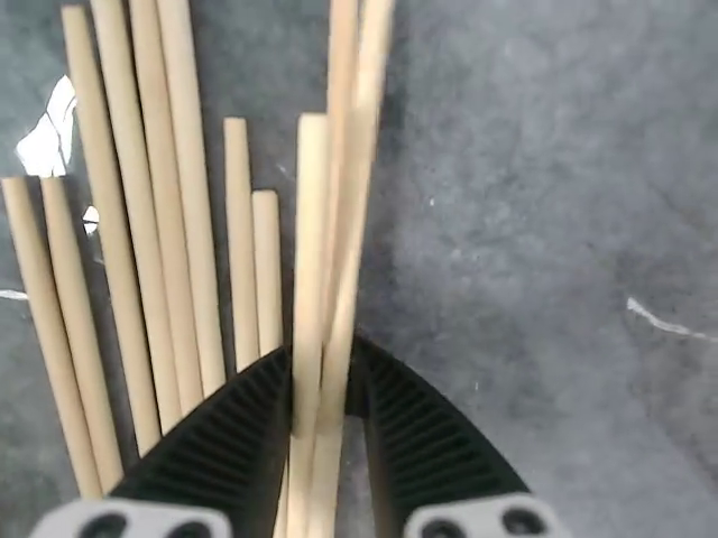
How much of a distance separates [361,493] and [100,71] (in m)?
0.116

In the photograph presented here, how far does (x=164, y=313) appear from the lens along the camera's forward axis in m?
0.115

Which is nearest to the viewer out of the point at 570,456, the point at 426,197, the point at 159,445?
the point at 159,445

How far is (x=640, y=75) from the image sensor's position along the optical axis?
102 mm

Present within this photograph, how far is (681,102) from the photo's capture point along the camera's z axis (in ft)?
0.340

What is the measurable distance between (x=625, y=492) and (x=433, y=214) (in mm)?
93

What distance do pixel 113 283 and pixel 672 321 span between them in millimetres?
128

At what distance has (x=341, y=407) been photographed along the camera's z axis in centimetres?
11.2

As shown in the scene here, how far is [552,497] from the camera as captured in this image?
0.444ft

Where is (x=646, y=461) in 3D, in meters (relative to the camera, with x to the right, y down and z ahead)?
(0.072, 0.050, 0.132)

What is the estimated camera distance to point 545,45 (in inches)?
3.93

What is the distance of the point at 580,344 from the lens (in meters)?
0.121

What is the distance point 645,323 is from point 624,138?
4.4cm

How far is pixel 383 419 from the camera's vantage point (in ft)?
0.320

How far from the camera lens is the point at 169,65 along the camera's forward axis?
0.097 meters

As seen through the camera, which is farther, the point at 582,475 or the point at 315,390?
the point at 582,475

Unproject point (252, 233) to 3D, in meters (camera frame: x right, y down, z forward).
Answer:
(-0.026, -0.008, 0.111)

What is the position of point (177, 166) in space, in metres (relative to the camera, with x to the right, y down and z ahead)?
(-0.040, -0.021, 0.104)

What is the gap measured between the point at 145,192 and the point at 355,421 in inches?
2.83

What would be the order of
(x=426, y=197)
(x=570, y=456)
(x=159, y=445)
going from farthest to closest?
(x=570, y=456), (x=426, y=197), (x=159, y=445)

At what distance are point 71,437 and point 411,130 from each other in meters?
0.109

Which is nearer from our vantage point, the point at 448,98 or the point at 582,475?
the point at 448,98
